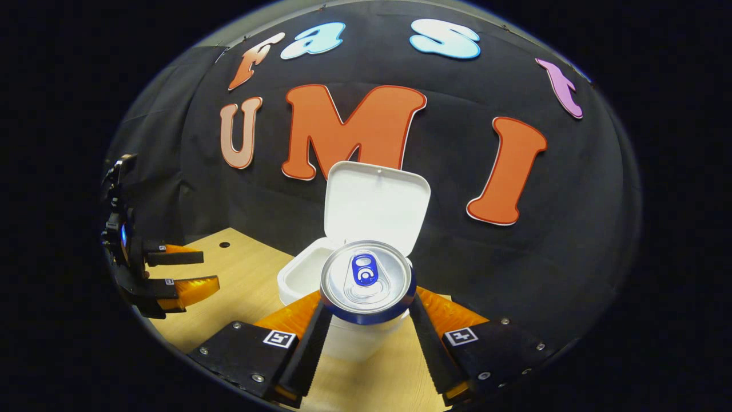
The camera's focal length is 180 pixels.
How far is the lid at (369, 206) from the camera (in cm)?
34.2
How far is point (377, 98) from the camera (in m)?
0.323
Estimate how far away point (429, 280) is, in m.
0.531
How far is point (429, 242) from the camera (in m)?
0.464
